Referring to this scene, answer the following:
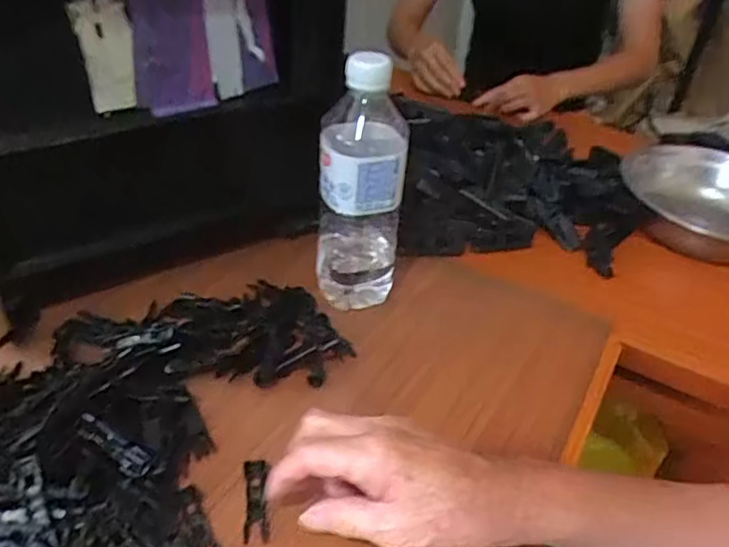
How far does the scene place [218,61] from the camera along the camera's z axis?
45.0cm

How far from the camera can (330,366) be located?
469 millimetres

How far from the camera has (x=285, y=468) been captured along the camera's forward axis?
33.8cm

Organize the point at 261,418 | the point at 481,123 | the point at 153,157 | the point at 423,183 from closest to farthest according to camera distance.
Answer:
the point at 261,418
the point at 153,157
the point at 423,183
the point at 481,123

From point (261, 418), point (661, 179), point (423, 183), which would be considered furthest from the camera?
point (661, 179)

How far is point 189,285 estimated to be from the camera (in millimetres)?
526

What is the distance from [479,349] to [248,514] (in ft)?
0.804

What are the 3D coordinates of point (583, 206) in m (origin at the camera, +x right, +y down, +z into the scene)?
(0.249, -0.076, 0.684)

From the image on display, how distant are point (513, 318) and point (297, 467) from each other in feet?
0.936

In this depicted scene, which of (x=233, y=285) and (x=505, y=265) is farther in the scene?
(x=505, y=265)

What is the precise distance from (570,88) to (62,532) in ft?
3.295

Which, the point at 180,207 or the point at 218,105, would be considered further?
the point at 180,207

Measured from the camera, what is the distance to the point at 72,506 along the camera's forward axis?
0.350 metres

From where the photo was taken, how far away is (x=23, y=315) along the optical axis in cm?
47.2

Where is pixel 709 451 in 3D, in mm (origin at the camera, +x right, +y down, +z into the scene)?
(333, 172, 580)

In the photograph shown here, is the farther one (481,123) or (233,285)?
(481,123)

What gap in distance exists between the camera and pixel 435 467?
319 millimetres

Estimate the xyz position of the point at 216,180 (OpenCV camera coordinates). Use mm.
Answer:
(-135, -85, 548)

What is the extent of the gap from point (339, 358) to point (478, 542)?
19.8 centimetres

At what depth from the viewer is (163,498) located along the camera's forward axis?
0.364 metres

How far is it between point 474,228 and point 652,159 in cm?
30.2

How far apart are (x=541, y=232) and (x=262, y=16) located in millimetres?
369

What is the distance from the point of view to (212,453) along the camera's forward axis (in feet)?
1.325
